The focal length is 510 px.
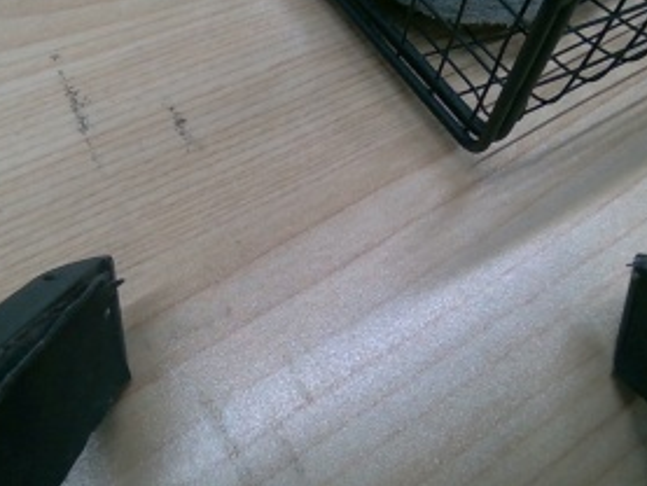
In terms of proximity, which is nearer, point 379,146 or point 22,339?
point 22,339

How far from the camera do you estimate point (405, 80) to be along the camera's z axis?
12.2 centimetres

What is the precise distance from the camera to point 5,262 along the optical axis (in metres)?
0.106

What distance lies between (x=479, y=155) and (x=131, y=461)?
9.7cm

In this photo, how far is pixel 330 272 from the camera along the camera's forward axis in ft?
0.347

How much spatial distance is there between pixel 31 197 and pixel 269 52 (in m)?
0.069

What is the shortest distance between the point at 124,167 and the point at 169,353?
0.047m

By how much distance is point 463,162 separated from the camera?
0.118 metres

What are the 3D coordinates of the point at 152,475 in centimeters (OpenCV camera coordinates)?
(-3.0, 4.1, 8.8)

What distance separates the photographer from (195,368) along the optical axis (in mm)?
96

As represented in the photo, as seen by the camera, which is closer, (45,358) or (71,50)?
(45,358)

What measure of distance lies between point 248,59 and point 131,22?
0.120 feet

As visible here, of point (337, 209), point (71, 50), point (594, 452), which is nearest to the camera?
point (594, 452)

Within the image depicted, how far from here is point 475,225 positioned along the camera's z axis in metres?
0.111

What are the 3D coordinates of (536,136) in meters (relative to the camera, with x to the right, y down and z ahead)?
(0.051, -0.025, 0.122)

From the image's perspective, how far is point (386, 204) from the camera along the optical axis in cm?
11.3

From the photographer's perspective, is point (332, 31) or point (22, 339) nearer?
point (22, 339)

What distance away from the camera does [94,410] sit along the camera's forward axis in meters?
0.075

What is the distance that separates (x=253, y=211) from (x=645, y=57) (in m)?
0.112

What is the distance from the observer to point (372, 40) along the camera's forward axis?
0.427ft

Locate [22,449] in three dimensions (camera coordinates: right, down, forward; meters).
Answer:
(-0.036, 0.025, 0.059)

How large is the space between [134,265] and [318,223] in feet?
0.132

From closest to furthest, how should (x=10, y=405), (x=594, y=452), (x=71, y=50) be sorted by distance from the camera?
(x=10, y=405), (x=594, y=452), (x=71, y=50)
